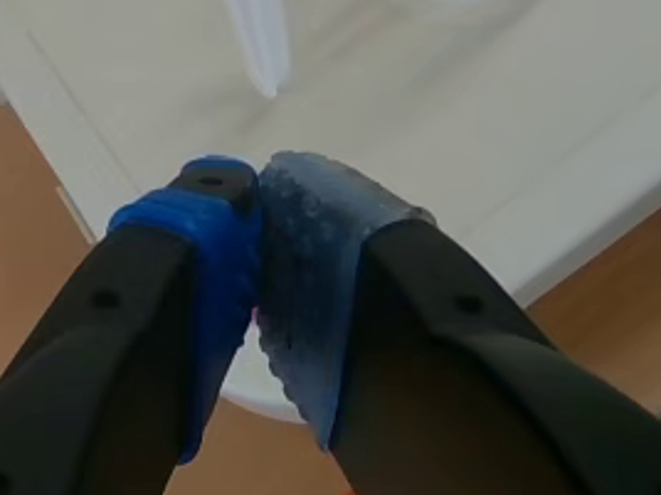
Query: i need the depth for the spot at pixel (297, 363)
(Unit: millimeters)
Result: 118mm
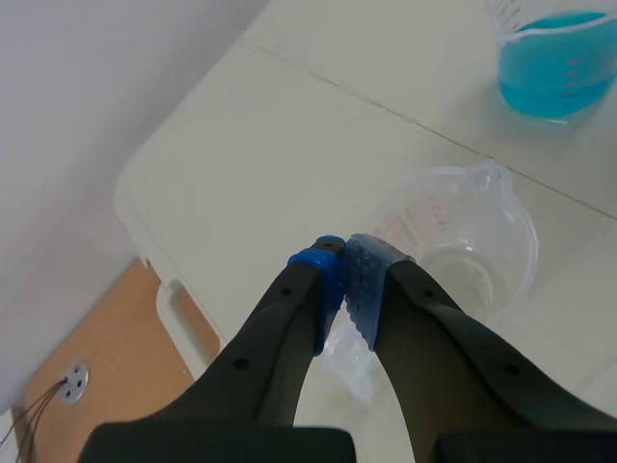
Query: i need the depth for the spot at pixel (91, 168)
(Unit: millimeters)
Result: 615mm
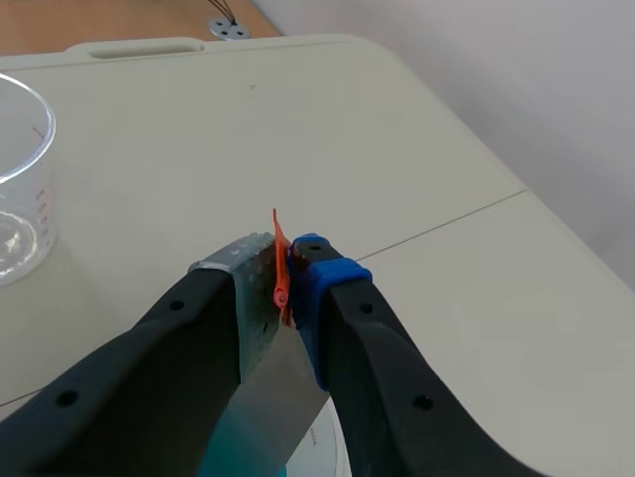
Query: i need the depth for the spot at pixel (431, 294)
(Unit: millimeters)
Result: 335mm
